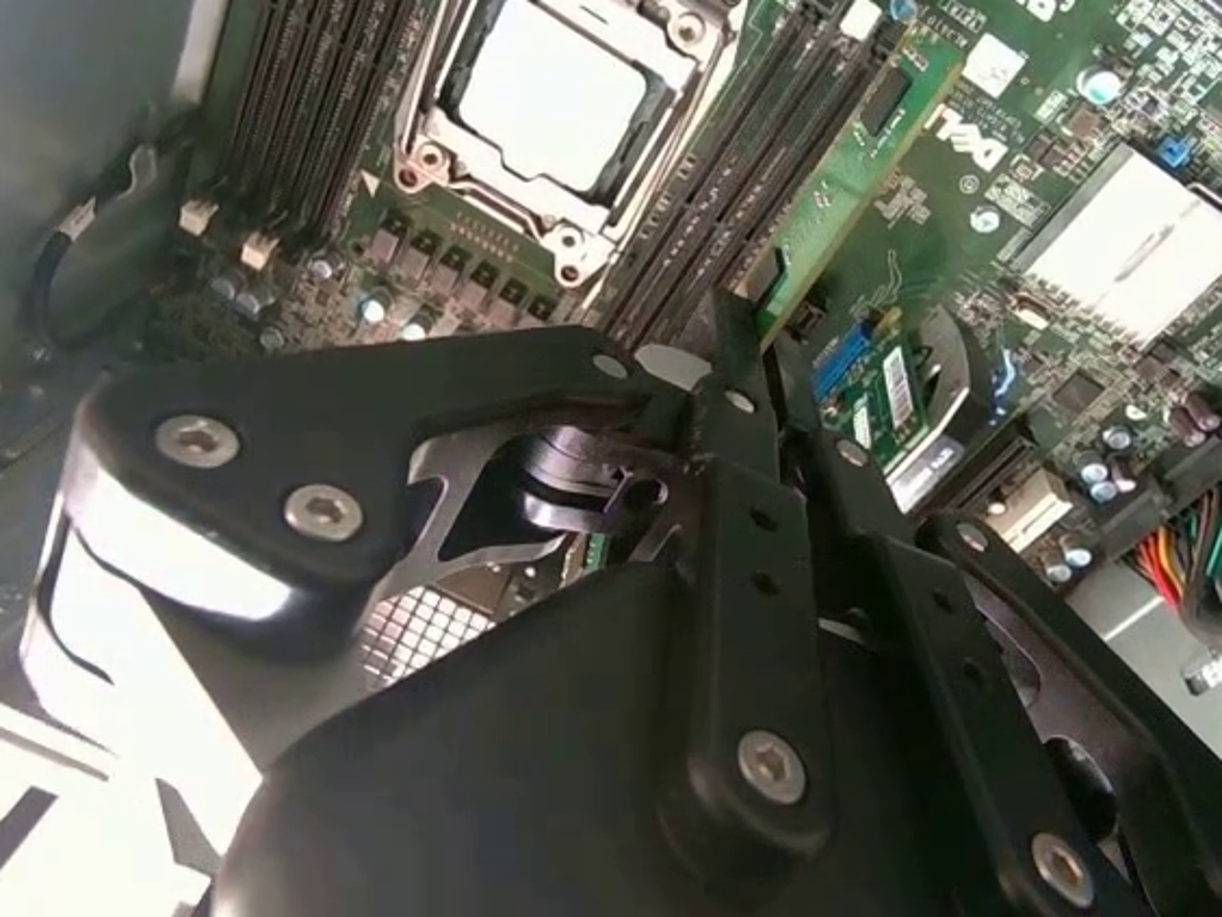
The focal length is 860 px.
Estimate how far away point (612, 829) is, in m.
0.06
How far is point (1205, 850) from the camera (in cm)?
8.1
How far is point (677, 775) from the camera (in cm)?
6.5
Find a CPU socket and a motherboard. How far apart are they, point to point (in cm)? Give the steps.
CPU socket: pixel (573, 70), depth ≈ 22.9 cm
Motherboard: pixel (1021, 146), depth ≈ 23.2 cm
Offset across the image ≈ 12.3 cm
Depth offset = 23.2 - 22.9 = 0.3 cm
Straight-line distance = sqrt(offset across the image^2 + depth offset^2) = sqrt(12.3^2 + 0.3^2) = 12.3 cm
